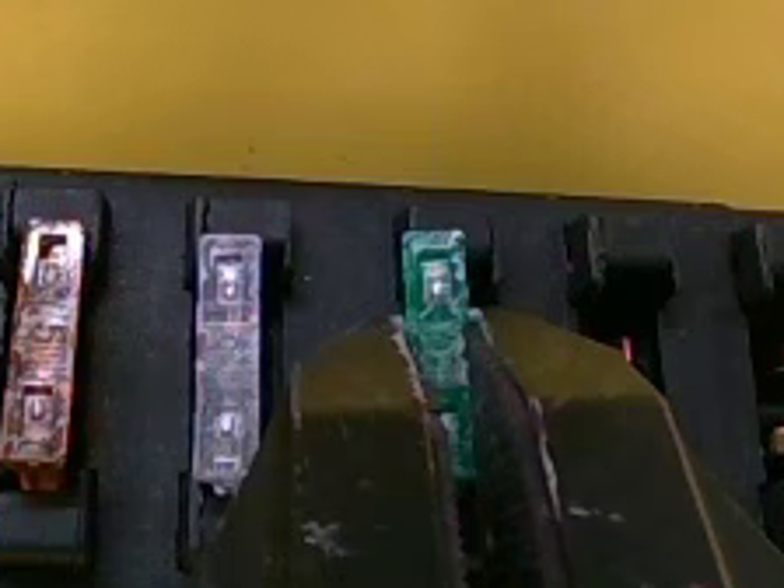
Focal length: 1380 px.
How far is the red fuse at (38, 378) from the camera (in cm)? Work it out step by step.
Real size ≈ 2.2 cm
Endpoints: (30, 488), (51, 223)
Size in the image = √((51 - 30)² + (488 - 223)²) = 266 px
Depth = focal length · real size / size in the image = 1380 · 2.2 / 266 = 11.4 cm
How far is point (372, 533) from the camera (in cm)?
6.8
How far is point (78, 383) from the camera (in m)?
0.112
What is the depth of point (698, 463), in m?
0.073
